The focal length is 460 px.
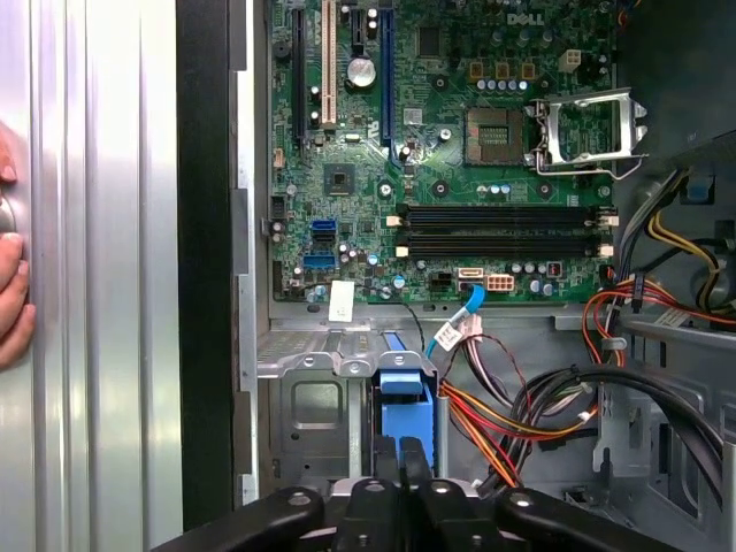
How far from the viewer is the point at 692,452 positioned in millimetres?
228

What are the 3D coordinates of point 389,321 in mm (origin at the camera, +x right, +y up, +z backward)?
(15, -28, -331)

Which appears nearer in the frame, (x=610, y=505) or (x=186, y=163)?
(x=186, y=163)

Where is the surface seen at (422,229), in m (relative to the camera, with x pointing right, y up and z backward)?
(0.038, 0.037, -0.317)

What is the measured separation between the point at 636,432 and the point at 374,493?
248 mm

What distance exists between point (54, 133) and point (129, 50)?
0.083 m

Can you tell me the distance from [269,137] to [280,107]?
0.073 feet

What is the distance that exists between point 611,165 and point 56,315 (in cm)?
41.3

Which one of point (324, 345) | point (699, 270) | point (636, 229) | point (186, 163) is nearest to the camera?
point (186, 163)

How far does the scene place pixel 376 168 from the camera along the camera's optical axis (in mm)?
319

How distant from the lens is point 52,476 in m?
0.335

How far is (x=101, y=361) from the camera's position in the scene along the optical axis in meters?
0.335

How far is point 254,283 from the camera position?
0.172 meters

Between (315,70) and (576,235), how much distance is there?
216 mm

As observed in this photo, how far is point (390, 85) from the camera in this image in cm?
31.6

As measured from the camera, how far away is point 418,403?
0.185m

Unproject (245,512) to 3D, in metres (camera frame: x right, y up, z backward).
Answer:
(-0.026, -0.049, -0.096)

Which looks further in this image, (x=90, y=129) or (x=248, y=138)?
(x=90, y=129)

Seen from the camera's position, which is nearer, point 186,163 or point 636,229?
point 186,163

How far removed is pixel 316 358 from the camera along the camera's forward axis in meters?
0.181

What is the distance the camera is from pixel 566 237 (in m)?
0.319

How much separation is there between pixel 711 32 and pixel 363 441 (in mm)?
279

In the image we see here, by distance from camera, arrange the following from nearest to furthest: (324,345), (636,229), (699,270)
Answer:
(324,345), (636,229), (699,270)
